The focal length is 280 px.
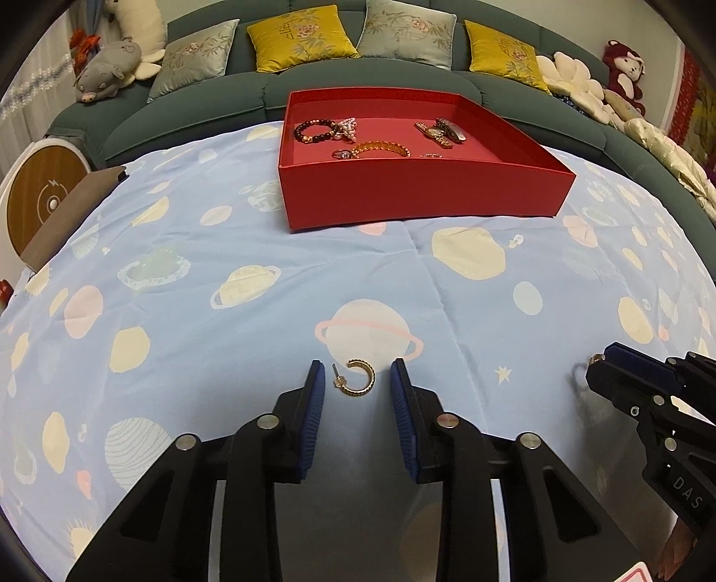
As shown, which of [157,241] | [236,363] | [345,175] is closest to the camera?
[236,363]

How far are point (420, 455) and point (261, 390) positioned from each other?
8.3 cm

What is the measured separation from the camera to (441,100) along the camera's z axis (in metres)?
0.308

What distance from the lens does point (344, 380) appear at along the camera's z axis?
124mm

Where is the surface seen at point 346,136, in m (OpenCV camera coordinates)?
(-0.016, -0.192, 0.283)

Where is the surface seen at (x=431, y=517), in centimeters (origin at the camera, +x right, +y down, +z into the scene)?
(3.0, 9.1, 8.8)

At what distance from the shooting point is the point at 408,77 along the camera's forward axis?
26.15 inches

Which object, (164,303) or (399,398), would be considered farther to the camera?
(164,303)

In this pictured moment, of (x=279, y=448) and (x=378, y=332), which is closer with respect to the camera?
(x=279, y=448)

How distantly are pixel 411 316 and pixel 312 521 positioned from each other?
4.41 inches

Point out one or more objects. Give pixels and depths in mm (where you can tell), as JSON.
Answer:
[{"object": "red tray", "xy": [402, 193], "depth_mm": 169}, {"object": "green sofa", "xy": [223, 89], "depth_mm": 637}, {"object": "brown flat box", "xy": [75, 206]}, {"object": "cloth", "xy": [313, 276], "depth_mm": 160}]

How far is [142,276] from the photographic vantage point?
15.9 centimetres

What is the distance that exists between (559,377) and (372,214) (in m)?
0.156

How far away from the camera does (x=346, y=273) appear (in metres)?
0.162

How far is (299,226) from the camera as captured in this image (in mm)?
177

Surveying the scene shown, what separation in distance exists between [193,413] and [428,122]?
0.413m

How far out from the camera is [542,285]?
0.160m

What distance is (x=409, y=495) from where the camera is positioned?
9.4 cm
